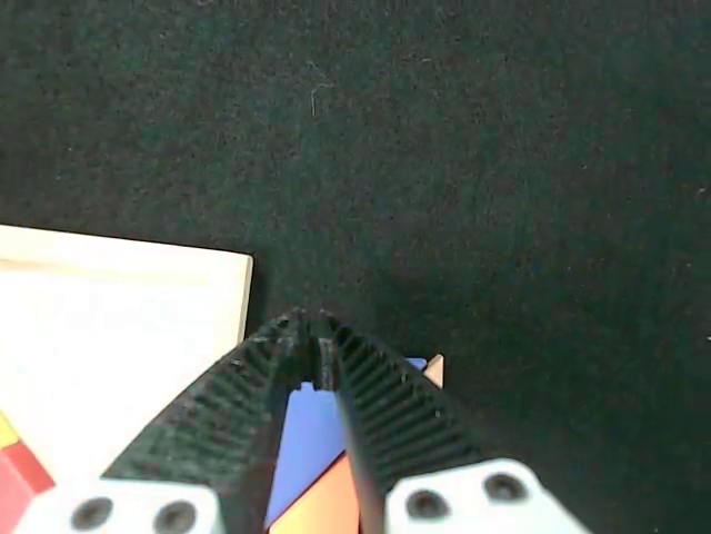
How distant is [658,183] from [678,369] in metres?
0.06

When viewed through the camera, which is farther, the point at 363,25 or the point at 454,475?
the point at 363,25

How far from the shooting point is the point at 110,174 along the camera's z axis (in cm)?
15.7

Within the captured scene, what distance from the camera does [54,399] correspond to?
149 mm

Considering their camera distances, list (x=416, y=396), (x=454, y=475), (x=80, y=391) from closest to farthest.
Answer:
(x=454, y=475)
(x=416, y=396)
(x=80, y=391)

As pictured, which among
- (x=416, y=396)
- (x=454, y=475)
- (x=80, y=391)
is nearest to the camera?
(x=454, y=475)

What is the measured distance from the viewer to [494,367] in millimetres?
156

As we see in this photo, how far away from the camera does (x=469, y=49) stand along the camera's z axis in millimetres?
164

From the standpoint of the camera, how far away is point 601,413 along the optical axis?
0.511ft

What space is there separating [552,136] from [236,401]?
0.13m

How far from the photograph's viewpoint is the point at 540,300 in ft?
0.52

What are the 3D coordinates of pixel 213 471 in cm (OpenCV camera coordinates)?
(-2.1, 3.4, 8.1)

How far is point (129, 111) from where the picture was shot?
15.9cm

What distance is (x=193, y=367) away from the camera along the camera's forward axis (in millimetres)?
152

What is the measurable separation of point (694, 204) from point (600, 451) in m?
0.08

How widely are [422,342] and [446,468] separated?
74 mm

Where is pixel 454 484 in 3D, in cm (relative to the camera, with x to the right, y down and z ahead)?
(1.6, 3.4, 7.7)

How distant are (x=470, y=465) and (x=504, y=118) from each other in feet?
0.38

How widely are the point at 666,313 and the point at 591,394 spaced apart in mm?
35

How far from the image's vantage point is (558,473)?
154 millimetres

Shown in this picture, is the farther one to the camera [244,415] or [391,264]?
[391,264]

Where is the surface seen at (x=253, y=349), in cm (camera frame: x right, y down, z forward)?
(-2.1, 2.0, 11.1)

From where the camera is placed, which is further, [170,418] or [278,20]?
[278,20]
